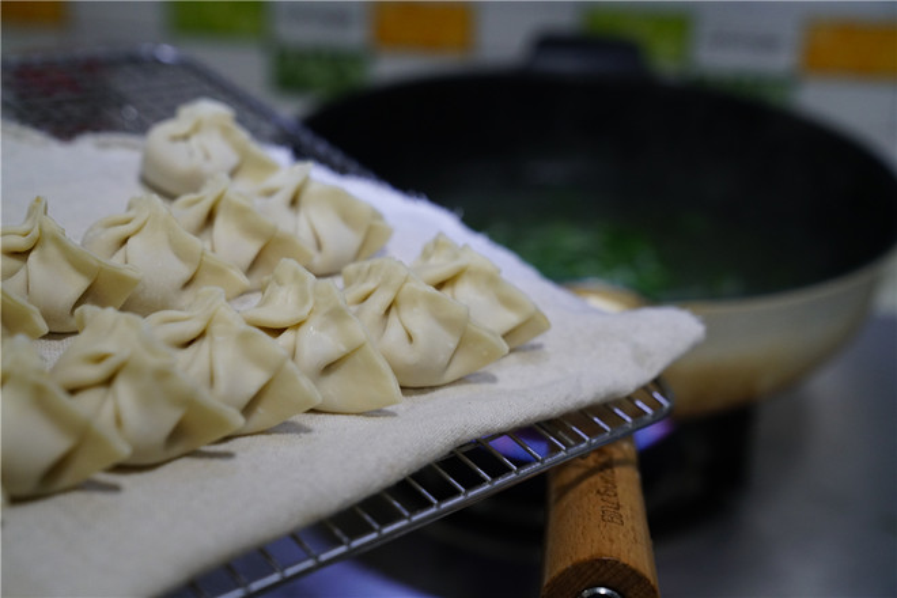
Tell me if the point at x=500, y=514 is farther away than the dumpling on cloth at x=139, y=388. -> yes
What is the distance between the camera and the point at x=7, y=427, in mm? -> 466 millimeters or so.
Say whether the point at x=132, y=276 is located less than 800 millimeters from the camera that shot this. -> yes
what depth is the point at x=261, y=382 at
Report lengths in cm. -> The camera is 49.4 centimeters from the point at x=261, y=382.
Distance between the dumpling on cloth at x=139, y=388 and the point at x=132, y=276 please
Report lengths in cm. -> ~6.1 centimeters
